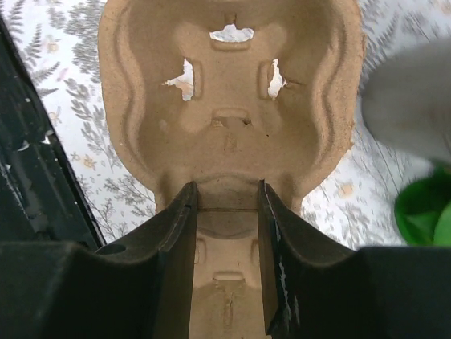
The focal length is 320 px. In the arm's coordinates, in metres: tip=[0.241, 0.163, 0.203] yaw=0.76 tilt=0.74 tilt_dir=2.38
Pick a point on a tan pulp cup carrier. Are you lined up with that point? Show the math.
Tan pulp cup carrier: at (229, 138)
Spot straight below the gripper: (239, 144)
Offset right in the picture ≈ -0.002 m
Offset up in the picture ≈ 0.023 m
Picture right, in the arm's axes = (cos(yaw), sin(yaw)) = (cos(0.76), sin(0.76)) = (0.725, 0.689)
Picture up, in the arm's axes = (-sin(yaw), cos(yaw)) = (-0.689, 0.725)
Move = offset right × picture right + offset up × picture up = -0.002 × (0.725, 0.689) + 0.023 × (-0.689, 0.725) = (-0.017, 0.015) m
Goal = tip + move = (0.241, 0.163) + (-0.017, 0.015) = (0.224, 0.178) m
Distance to move = √((-0.017)² + 0.015²) = 0.023 m
Lined up (within 0.02 m)? 0.023 ≥ 0.02, so no
